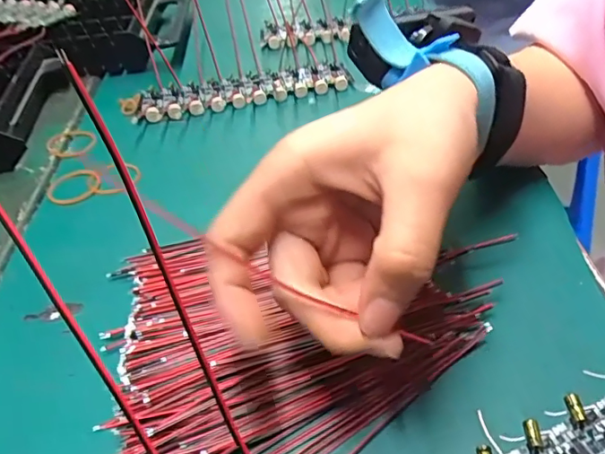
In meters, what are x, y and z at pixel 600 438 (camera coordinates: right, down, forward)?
(0.082, 0.058, 0.137)

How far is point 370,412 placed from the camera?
20.2cm

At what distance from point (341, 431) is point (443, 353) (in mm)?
53

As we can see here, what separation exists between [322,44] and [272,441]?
0.37 meters

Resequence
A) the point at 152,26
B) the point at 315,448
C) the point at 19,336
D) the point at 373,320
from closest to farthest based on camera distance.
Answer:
the point at 373,320 < the point at 315,448 < the point at 19,336 < the point at 152,26

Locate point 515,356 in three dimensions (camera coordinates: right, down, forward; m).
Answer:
(0.091, 0.055, 0.215)

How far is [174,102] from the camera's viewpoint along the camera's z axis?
1.288 feet

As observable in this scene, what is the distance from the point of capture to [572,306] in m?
0.23

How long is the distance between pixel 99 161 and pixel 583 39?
304 mm

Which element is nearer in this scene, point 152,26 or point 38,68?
point 38,68

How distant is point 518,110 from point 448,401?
134mm

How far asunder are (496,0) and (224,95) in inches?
20.16

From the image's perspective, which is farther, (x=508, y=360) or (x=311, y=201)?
(x=508, y=360)

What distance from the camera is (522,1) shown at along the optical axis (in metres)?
0.72

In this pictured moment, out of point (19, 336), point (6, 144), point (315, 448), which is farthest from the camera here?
point (6, 144)

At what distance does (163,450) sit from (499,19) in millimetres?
739

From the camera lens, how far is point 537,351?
8.49 inches

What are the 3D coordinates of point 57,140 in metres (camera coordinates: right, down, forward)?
(-0.172, -0.061, 0.377)

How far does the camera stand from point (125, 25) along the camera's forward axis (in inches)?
17.94

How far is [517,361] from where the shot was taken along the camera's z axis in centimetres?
21.3

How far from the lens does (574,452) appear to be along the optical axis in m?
0.14

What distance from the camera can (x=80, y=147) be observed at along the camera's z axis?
37.1 centimetres
